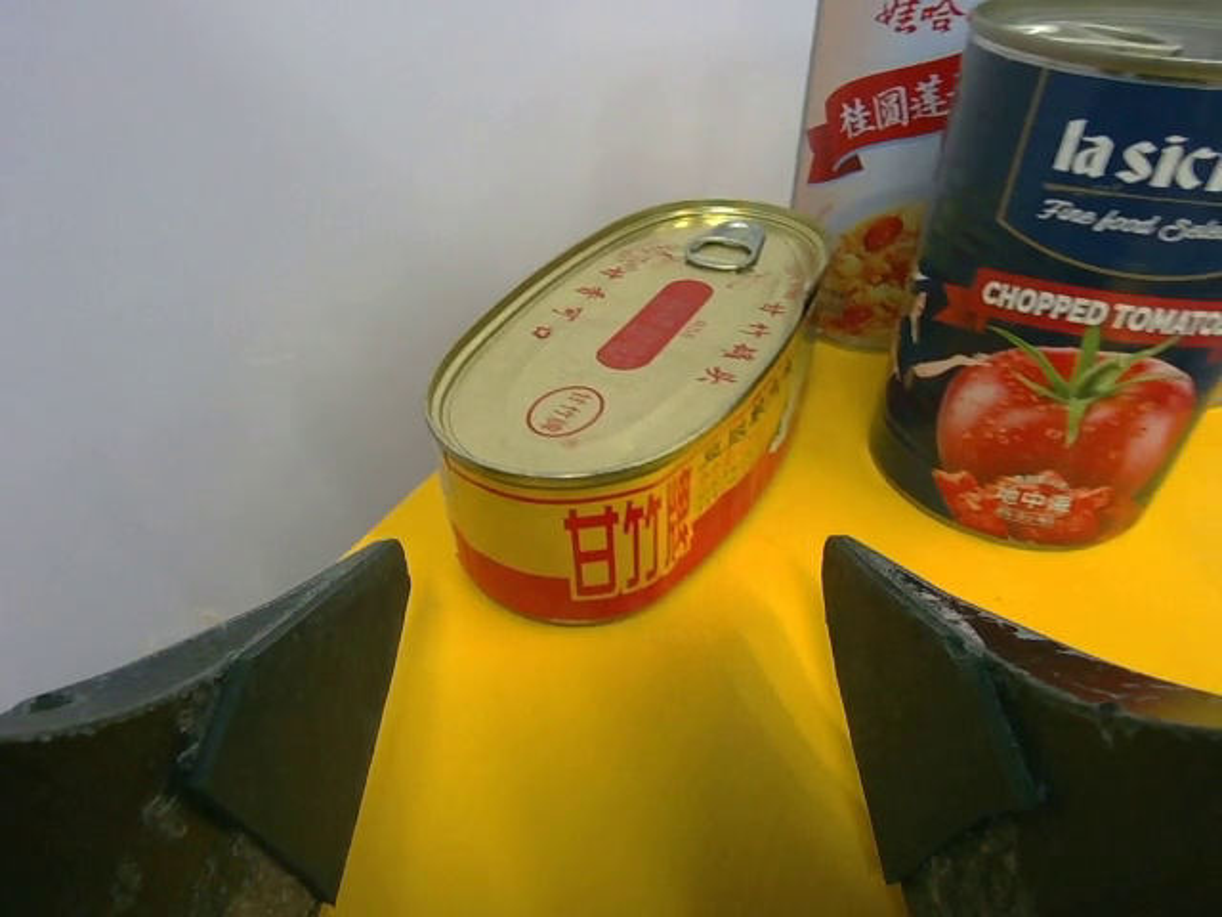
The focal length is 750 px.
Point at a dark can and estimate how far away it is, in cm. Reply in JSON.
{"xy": [1058, 344], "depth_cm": 15.0}
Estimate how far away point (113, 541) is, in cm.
35.9
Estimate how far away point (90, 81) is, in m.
0.254
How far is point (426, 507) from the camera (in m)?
0.193
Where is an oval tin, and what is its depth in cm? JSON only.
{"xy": [613, 409], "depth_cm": 15.6}
